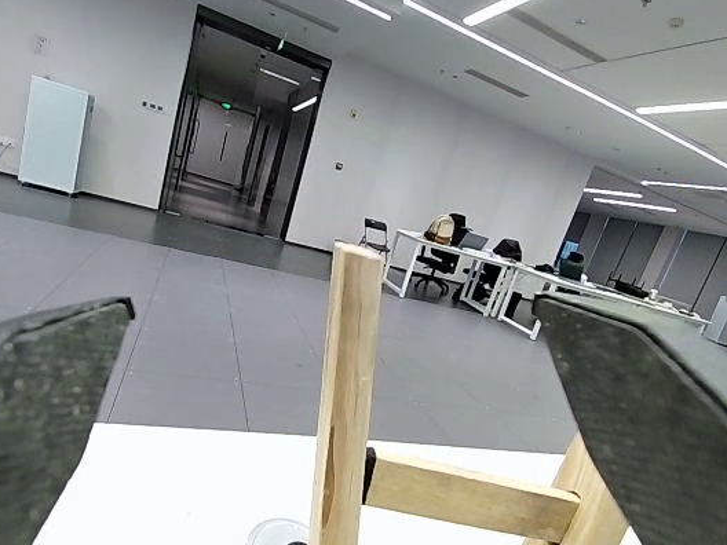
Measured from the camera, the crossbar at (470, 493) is 21.0 centimetres away.
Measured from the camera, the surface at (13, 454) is 6.6 centimetres away.
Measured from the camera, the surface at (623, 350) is 7.2 centimetres away.
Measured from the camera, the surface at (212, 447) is 43.5 centimetres away.
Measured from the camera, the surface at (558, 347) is 8.8 centimetres away.
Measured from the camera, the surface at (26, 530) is 6.9 centimetres away.
